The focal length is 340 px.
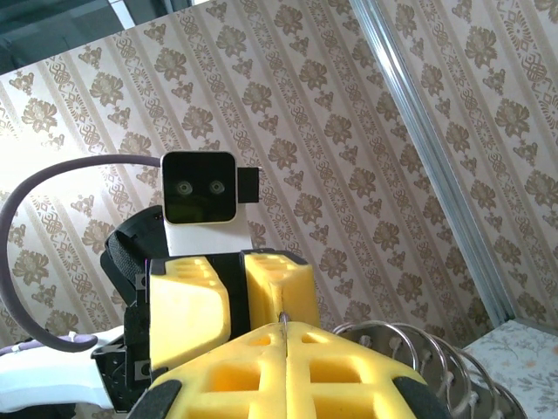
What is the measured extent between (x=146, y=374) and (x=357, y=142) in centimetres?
70.5

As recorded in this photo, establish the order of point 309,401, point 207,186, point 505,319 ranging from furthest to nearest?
point 505,319
point 207,186
point 309,401

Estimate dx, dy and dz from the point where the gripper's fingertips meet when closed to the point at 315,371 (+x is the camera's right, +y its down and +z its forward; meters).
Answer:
(0.006, -0.002, -0.024)

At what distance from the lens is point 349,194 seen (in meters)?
0.79

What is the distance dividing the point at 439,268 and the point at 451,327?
5.79 inches

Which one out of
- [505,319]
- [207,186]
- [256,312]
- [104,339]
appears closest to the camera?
[256,312]

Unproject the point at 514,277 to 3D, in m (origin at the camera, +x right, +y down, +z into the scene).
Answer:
(0.521, 0.151, 0.751)

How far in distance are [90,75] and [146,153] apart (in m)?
0.19

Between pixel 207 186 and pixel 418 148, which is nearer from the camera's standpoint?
pixel 207 186

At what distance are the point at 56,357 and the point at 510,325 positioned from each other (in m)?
0.85

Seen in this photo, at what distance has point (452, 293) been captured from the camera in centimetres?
81.8

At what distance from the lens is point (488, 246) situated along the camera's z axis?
78.8 centimetres

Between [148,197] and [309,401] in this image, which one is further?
[148,197]

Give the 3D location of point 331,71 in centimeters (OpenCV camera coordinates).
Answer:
(11.6, -31.9, 78.5)

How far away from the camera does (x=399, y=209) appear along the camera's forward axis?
0.80 metres

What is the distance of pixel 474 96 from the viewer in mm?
641

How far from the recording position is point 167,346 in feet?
0.39

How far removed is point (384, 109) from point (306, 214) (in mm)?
313

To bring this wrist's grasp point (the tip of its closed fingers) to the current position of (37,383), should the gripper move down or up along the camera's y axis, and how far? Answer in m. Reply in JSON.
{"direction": "down", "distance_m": 0.132}

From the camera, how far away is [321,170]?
0.78m

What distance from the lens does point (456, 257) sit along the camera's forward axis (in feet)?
2.69

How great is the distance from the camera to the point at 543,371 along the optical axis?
1.960ft

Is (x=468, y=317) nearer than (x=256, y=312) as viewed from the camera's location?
No

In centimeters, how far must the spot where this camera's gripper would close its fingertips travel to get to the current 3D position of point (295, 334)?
1.4

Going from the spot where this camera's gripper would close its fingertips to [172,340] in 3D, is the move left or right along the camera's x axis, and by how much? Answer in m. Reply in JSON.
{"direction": "left", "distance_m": 0.040}

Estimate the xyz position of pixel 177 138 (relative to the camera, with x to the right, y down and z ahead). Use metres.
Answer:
(-0.223, -0.151, 0.727)

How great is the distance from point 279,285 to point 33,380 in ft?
1.12
